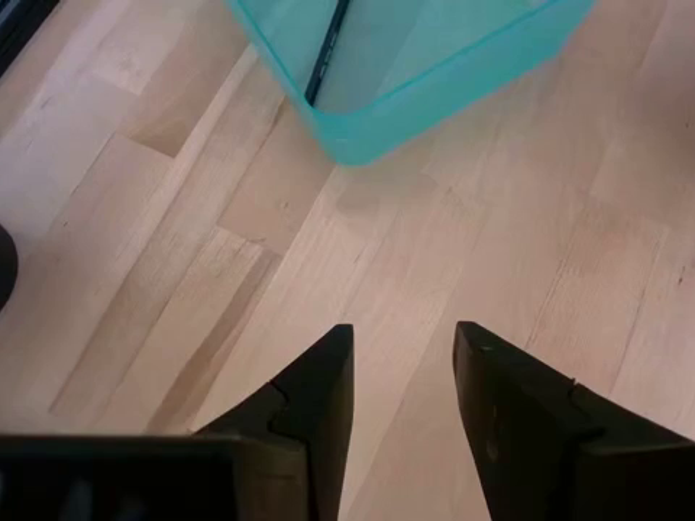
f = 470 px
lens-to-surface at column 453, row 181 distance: 11.0 inches
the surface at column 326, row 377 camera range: 3.0 inches
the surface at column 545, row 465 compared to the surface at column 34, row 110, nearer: the surface at column 545, row 465
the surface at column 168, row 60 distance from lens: 12.5 inches
